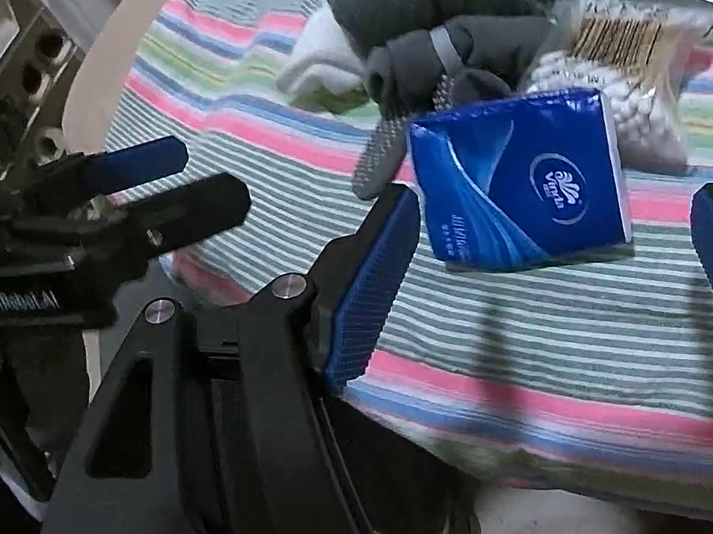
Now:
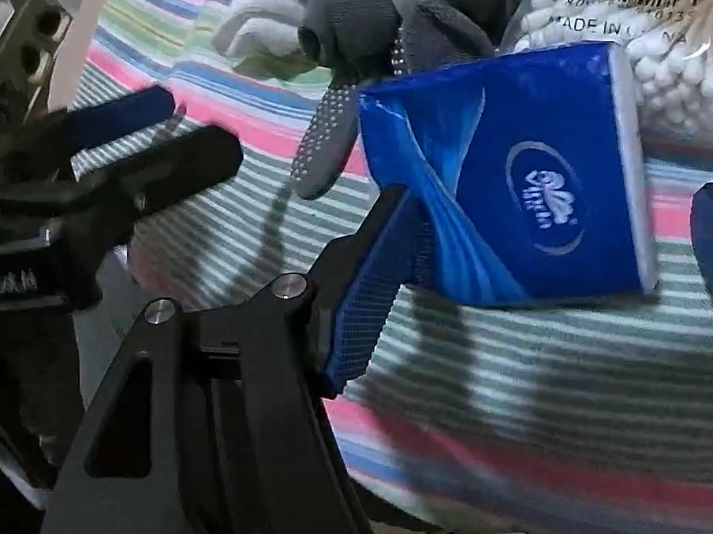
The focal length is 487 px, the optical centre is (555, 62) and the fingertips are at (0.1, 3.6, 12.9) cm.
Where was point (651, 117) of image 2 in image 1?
[619, 137]
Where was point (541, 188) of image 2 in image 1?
[557, 182]
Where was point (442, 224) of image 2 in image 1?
[474, 214]
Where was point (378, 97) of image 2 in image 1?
[426, 125]
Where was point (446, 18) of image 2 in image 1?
[476, 70]
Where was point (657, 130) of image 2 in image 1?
[623, 145]
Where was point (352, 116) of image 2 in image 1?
[403, 140]
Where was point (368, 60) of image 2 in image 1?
[417, 98]
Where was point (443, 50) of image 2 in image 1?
[473, 92]
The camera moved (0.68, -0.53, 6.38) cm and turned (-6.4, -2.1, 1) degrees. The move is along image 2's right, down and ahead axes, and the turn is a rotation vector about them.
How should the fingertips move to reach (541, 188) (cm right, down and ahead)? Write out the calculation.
Match in image 1: (557, 182)
Lens distortion: small
Corrected for the turn = (557, 182) rotated by (6.4, 2.1, -1) degrees = (576, 125)
Parallax in y = 125 - 188 = -63 px
Pixels from centre = 125 - 62 = 63 px
Depth = (focal length * move down - pixels from centre * move ahead) / parallax = (487 * (-0.53) - 63 * 6.38) / (-63) = (-258.11 - 401.94) / (-63) = -660.05 / (-63) = 10.5 cm
Right of the camera = (x - centre x) * depth / focal length = (541 - 555) * 10.5 / 487 = -0.3 cm
Down from the camera = (y - centre y) * depth / focal length = (188 - 62) * 10.5 / 487 = 2.7 cm
Offset = (right, down, depth) - fingertips = (-0.3, 2.7, 10.5) - (0.1, 3.6, 12.9) = (-0.4, -0.9, -2.4) cm
Between the fingers? maybe
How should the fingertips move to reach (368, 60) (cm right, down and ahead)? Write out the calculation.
Match in image 1: (417, 98)
Lens distortion: small
Corrected for the turn = (417, 98) rotated by (6.4, 2.1, -1) degrees = (437, 46)
Parallax in x = 437 - 368 = 69 px
Pixels from centre = 437 - 555 = -118 px
Depth = (focal length * move right - pixels from centre * move ahead) / parallax = (487 * 0.68 - (-118) * 6.38) / 69 = (331.16 - (-752.84)) / 69 = 1084 / 69 = 15.7 cm
Right of the camera: about -6.4 cm
Down from the camera: about -0.1 cm
Offset = (right, down, depth) - fingertips = (-6.4, -0.1, 15.7) - (0.1, 3.6, 12.9) = (-6.5, -3.7, 2.8) cm
Between the fingers? no
